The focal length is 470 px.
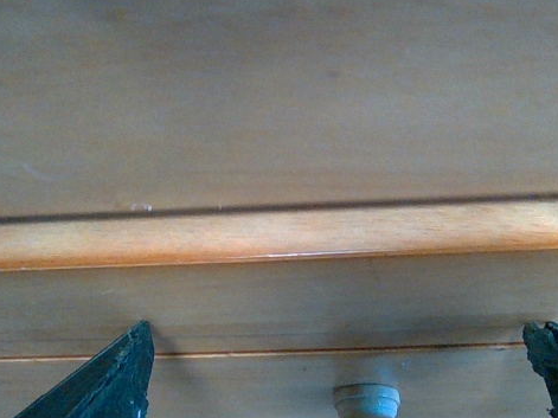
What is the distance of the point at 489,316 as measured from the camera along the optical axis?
9.1cm

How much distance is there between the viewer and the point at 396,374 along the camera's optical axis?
115 millimetres

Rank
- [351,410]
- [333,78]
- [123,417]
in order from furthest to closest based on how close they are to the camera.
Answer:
[351,410], [123,417], [333,78]

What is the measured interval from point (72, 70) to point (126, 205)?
0.94 inches

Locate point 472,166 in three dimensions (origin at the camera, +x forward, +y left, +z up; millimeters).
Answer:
(69, -29, 6)

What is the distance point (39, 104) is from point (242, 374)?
0.263ft

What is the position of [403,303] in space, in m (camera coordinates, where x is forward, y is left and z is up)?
(0.087, -0.023, -0.018)

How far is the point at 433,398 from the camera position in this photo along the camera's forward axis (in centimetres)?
12.5

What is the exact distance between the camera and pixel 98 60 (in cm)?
6.2

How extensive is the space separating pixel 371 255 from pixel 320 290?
0.014 metres

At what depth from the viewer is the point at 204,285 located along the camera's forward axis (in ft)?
0.280

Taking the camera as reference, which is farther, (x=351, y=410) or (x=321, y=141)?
(x=351, y=410)

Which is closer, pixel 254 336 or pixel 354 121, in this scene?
pixel 354 121

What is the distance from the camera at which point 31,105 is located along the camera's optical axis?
0.067 meters

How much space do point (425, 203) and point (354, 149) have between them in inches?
0.64

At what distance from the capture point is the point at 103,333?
10.2cm

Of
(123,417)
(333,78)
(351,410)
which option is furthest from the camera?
(351,410)

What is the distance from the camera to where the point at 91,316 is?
0.096 m

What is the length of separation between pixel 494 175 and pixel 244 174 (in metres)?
0.038

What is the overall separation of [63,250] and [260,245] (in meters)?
0.035

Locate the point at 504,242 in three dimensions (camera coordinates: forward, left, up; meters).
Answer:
(0.074, -0.036, -0.005)

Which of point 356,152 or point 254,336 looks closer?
point 356,152

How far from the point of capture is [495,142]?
0.217 ft
